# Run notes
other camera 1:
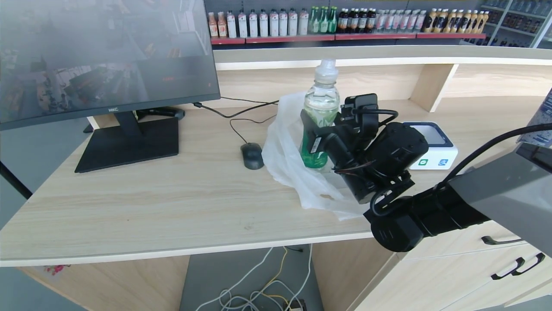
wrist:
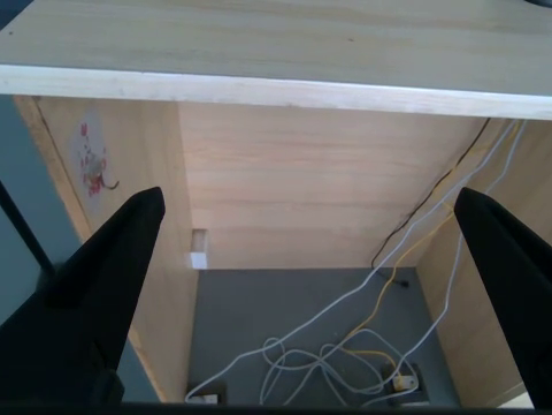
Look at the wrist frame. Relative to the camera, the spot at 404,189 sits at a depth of 102.1 cm.
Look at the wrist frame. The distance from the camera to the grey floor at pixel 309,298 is 121.0 cm.
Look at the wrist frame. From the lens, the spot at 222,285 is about 122.4 cm away.
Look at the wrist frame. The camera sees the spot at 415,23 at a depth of 33.7 cm.
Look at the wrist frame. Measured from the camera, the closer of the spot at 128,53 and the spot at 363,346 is the spot at 128,53.
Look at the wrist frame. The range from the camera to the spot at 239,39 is 23.9 cm.
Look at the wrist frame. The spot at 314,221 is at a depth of 109.3 cm.
